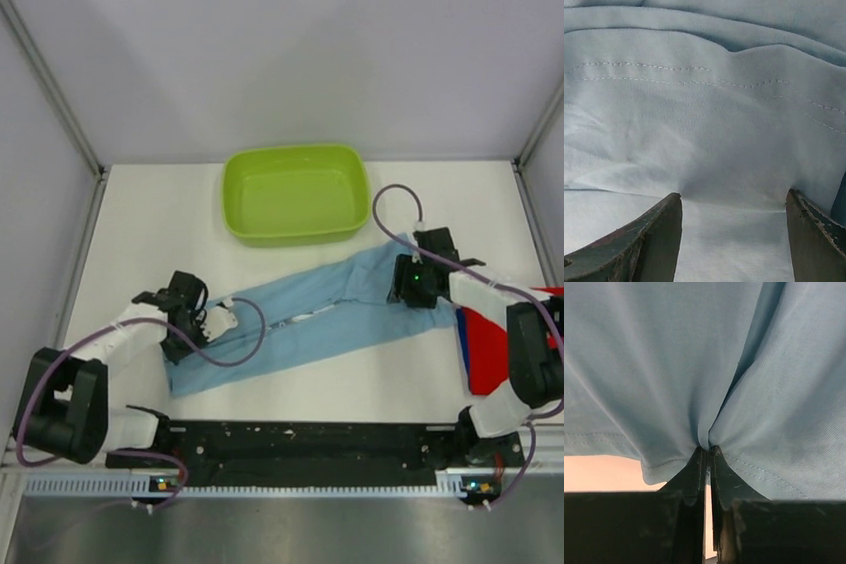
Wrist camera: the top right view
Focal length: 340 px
the depth at the spot at pixel x=602, y=242? Reply in plain English. I'd say 3.7in.
the depth at the spot at pixel x=604, y=266? Reply in plain English. I'd say 2.8in.
the depth at the cloth at x=728, y=117? Reply in plain English. I'd say 5.2in.
the depth at the spot at pixel x=800, y=256? Reply in plain English. I'd say 4.5in.
